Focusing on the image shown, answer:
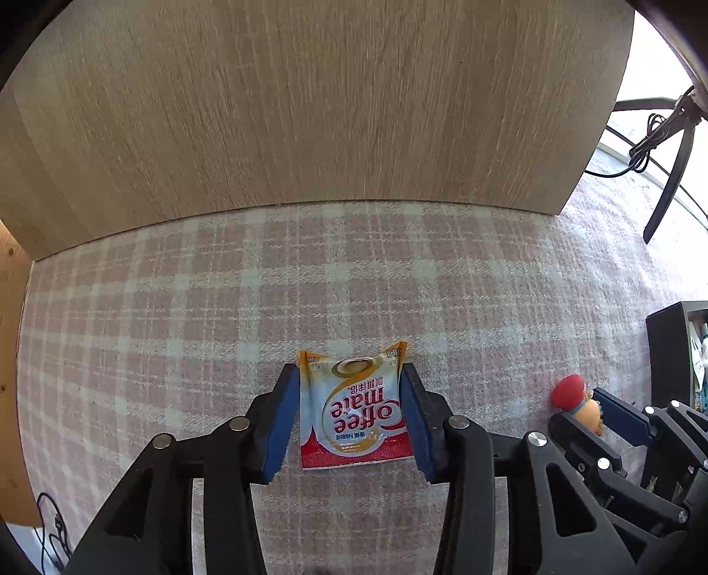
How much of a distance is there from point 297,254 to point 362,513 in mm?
130

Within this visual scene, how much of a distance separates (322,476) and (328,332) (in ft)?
0.218

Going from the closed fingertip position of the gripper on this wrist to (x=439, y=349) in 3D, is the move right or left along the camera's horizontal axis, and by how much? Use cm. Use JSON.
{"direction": "right", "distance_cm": 4.1}

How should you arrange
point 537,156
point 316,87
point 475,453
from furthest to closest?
point 537,156, point 316,87, point 475,453

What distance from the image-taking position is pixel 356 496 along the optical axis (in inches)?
3.85

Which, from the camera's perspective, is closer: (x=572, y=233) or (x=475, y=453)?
(x=475, y=453)

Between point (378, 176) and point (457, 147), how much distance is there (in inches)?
1.79

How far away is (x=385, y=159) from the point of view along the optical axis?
0.124 m

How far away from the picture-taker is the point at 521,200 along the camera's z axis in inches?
5.52

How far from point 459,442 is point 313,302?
0.088 metres

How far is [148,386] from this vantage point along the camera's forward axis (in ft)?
0.363

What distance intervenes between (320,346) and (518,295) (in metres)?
0.106

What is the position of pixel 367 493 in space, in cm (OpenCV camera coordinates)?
(0.7, 8.7, 9.8)

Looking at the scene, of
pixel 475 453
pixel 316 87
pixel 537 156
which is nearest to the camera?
pixel 475 453

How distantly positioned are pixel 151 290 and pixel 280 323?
88 millimetres

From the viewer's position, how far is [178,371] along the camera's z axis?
0.378 ft

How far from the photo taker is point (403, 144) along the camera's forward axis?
4.55 inches

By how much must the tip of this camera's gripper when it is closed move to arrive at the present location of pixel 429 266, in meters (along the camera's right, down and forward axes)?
(0.040, -0.051, 0.002)

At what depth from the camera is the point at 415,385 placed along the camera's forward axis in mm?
95

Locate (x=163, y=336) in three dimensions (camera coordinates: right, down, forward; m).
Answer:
(-0.102, 0.020, 0.121)

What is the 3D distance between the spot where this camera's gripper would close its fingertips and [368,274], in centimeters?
4.7

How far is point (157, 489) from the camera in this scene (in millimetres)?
44

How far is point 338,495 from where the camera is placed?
0.322 feet

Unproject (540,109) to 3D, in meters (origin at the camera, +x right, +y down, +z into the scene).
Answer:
(0.095, -0.095, 0.086)

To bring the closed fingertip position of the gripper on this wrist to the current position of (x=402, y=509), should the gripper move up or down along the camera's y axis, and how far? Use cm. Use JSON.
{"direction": "down", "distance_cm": 6.1}

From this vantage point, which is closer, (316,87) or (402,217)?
(316,87)

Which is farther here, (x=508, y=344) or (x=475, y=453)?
(x=508, y=344)
